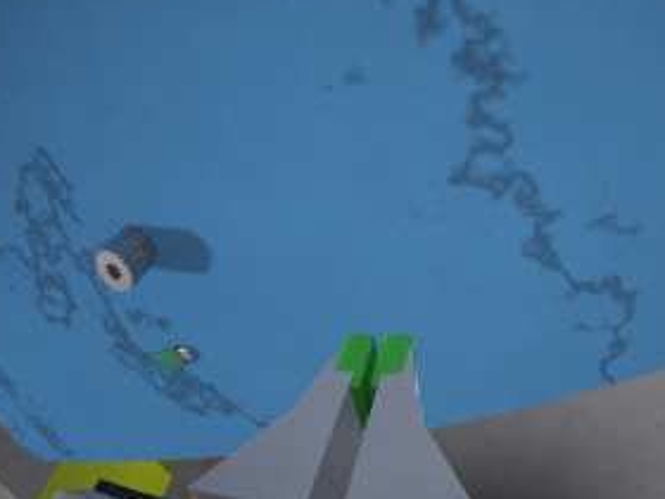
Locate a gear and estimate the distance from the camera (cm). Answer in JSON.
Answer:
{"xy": [127, 257], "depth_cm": 24.9}

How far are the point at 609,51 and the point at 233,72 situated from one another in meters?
0.146

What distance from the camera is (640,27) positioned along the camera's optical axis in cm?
14.2

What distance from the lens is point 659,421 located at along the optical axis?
1188 mm

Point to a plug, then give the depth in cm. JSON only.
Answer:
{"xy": [174, 357], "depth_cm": 30.5}

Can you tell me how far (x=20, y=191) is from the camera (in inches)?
11.14

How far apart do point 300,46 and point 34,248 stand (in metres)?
0.235

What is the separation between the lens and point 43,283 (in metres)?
0.323

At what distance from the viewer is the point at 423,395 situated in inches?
10.65

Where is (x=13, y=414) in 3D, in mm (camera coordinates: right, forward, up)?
(-369, 485, -179)

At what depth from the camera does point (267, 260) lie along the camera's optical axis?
247 millimetres

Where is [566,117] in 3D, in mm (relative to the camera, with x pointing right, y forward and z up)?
(85, 169, 49)

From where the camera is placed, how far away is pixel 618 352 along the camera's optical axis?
221 mm

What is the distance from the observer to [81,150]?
0.249 m
